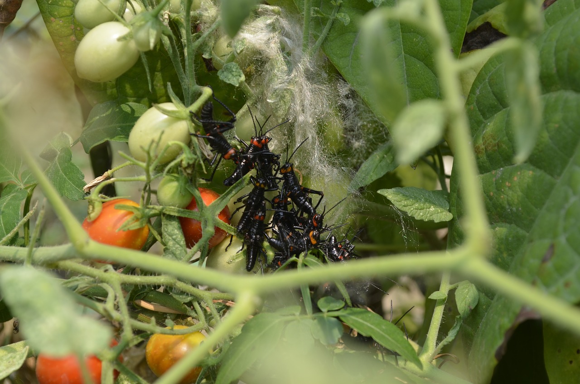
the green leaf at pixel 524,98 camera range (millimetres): 211
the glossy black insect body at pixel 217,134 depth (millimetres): 350
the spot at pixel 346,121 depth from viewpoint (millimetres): 399
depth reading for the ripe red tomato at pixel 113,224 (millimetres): 314
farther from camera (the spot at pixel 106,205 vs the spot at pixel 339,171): spot at pixel 339,171
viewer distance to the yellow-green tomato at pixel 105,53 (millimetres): 324
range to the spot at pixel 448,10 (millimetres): 363
